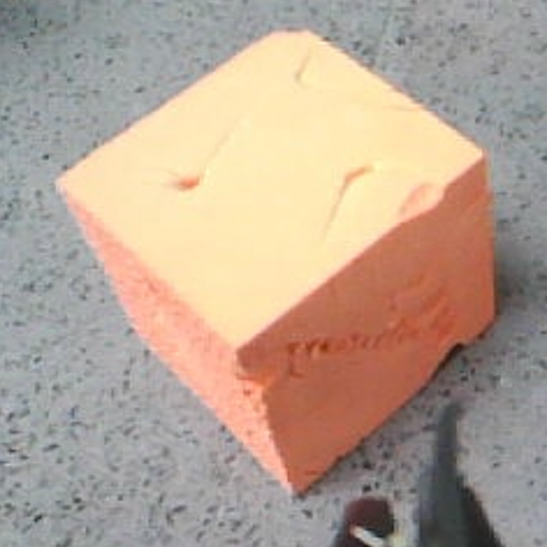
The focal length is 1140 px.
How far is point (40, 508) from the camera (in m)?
0.250
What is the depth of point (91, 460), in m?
0.256
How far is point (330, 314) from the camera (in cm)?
21.1
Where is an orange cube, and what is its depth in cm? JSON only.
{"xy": [290, 228], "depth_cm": 21.2}
